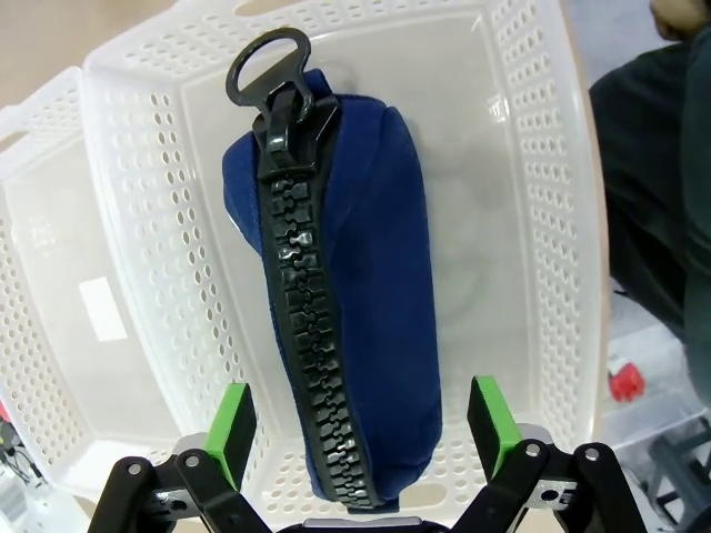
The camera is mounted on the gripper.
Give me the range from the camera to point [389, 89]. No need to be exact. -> 20 centimetres
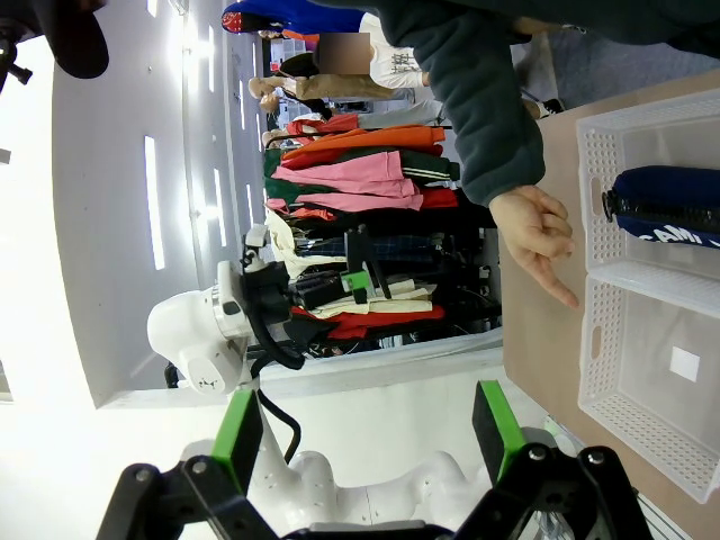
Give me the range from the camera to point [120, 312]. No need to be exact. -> 228 centimetres
